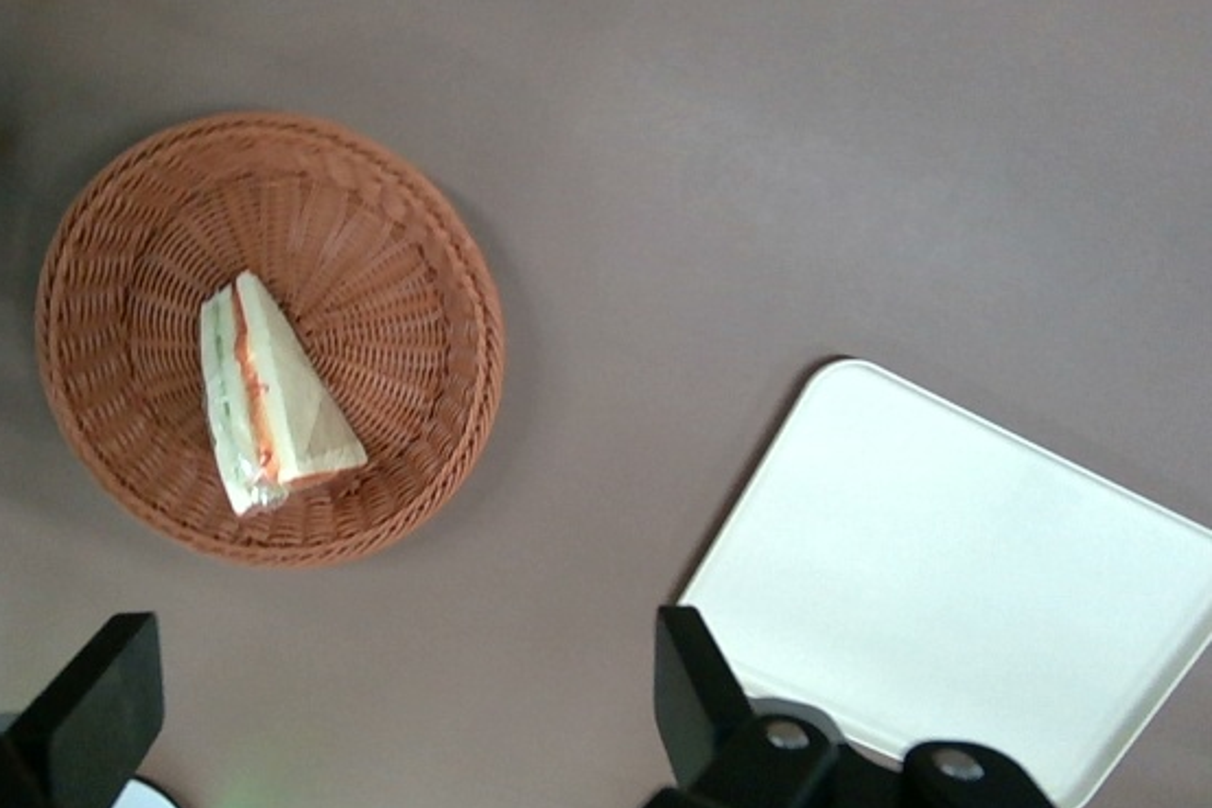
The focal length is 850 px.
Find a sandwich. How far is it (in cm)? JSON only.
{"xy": [281, 436], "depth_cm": 48.3}
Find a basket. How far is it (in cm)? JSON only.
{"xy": [377, 274], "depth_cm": 55.6}
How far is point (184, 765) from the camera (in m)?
0.663
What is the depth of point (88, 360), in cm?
54.9
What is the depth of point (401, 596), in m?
0.630
